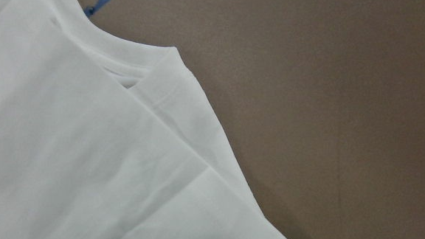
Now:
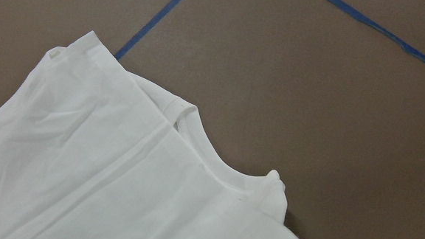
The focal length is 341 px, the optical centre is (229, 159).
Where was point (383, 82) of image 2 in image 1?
out of view
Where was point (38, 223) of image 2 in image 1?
out of view
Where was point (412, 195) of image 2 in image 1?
out of view
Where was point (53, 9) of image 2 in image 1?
out of view
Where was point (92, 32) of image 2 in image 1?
out of view
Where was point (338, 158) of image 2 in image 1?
out of view
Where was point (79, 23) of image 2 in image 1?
out of view
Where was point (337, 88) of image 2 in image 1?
out of view
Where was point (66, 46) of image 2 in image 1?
out of view
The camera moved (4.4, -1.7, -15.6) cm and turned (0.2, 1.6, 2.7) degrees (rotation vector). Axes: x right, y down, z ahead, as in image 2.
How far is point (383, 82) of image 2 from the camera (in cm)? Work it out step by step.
Match in image 1: out of view, so can't triangulate
Depth ≈ 36.1 cm
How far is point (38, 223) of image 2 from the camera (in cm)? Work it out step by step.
Match in image 1: out of view, so can't triangulate
Depth ≈ 37.3 cm
